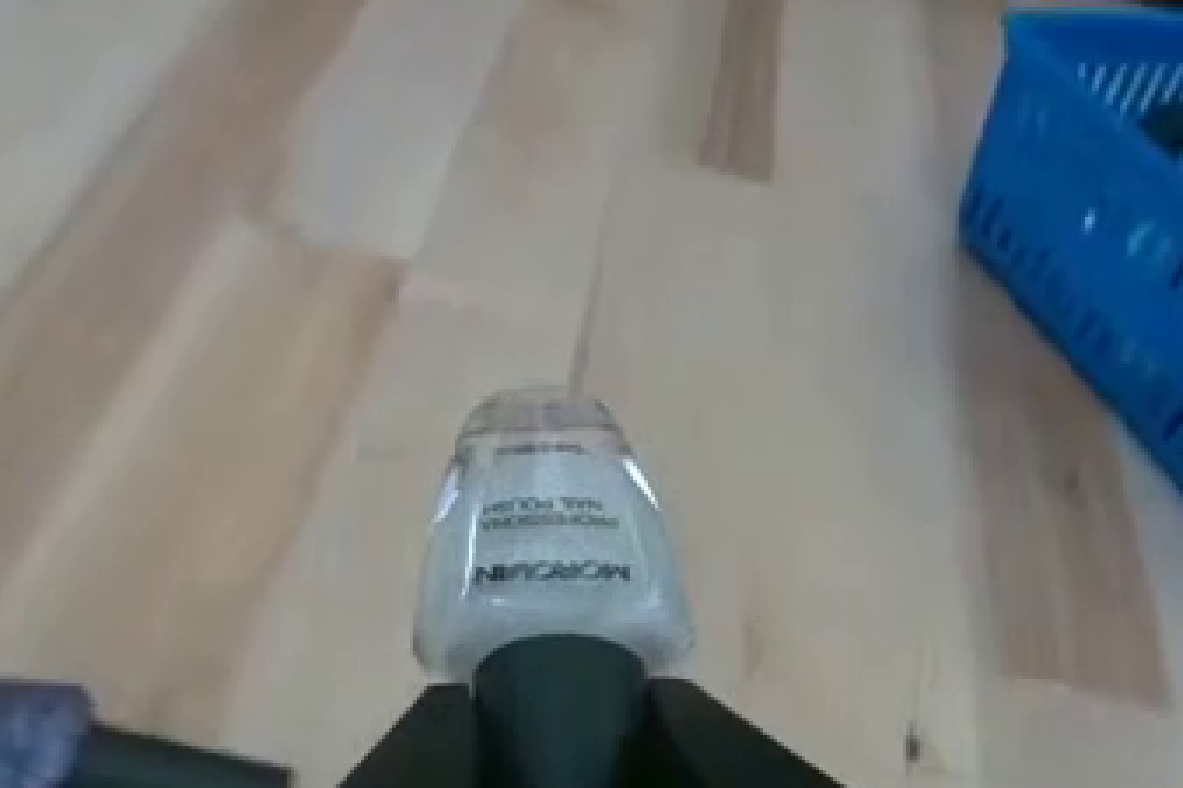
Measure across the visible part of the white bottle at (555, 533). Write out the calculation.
Actual size: about 2.5 cm
Edges: (428, 538), (666, 529)
Size in pixels = sqrt((666 - 428)^2 + (538 - 529)^2) = 238 px
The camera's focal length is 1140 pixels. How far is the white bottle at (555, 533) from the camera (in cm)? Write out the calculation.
Distance from the camera = focal length * actual size / size in pixels = 1140 * 2.5 / 238 = 12.0 cm
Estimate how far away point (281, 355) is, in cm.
25.0
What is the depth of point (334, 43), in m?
0.337
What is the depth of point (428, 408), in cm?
24.8
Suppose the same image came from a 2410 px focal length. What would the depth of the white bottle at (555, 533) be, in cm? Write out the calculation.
Distance from the camera = focal length * actual size / size in pixels = 2410 * 2.5 / 238 = 25.3 cm
